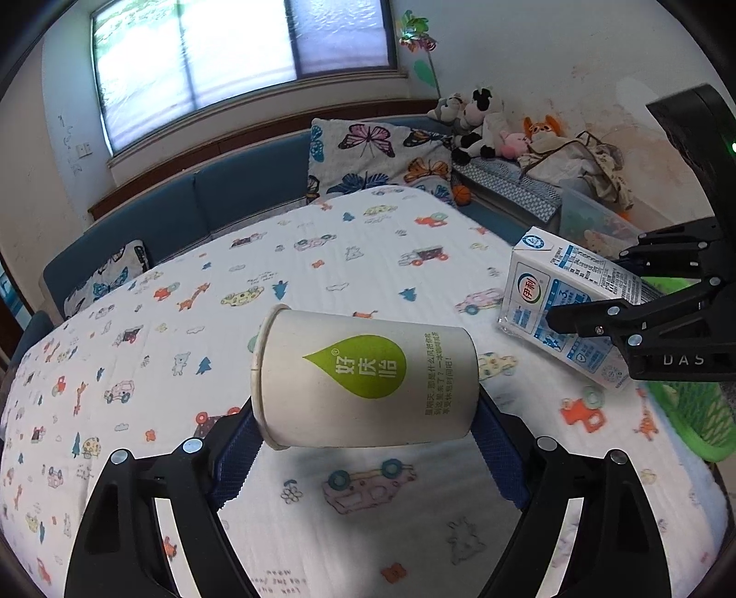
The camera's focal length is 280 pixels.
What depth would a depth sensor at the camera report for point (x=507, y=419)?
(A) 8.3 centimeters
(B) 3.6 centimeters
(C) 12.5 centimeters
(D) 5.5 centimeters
A

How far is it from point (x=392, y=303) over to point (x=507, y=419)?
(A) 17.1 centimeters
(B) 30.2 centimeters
A

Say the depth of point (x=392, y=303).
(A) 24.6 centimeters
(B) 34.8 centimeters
A

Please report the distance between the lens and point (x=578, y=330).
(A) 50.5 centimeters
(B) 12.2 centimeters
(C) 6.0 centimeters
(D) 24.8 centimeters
B

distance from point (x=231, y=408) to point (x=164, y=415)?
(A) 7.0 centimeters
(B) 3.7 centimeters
A

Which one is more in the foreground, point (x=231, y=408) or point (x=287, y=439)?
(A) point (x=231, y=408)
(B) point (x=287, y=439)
B

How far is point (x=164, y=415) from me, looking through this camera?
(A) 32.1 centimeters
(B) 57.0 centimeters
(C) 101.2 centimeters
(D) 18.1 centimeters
D

